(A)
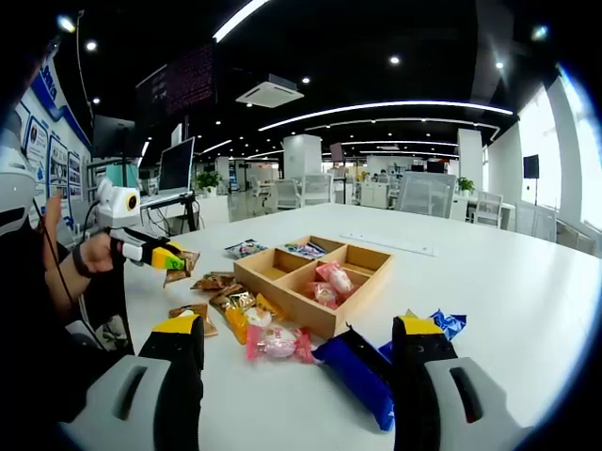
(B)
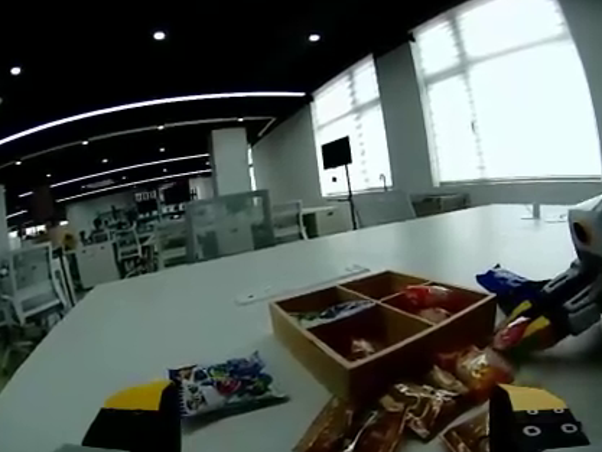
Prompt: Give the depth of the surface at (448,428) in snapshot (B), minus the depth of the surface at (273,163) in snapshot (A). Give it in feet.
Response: -17.3 feet

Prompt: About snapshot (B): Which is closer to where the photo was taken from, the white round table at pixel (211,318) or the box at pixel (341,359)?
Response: the box

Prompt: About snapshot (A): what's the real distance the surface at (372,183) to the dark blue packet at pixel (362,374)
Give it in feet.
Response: 18.4 feet

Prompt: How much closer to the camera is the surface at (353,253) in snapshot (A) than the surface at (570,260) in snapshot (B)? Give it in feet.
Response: 0.2 feet

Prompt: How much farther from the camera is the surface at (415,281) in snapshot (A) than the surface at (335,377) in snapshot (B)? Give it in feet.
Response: 0.3 feet

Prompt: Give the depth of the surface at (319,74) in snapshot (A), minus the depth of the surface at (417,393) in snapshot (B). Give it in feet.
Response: 7.7 feet

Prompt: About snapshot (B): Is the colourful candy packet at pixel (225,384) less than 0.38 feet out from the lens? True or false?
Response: false

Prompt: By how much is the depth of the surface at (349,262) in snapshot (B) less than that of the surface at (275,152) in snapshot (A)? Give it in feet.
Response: 15.1 feet

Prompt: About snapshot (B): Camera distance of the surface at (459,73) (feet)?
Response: 7.7 feet

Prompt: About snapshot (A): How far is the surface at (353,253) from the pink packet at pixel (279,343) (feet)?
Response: 0.8 feet

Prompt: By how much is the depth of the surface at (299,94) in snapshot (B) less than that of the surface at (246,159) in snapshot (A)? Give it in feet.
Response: 3.1 feet

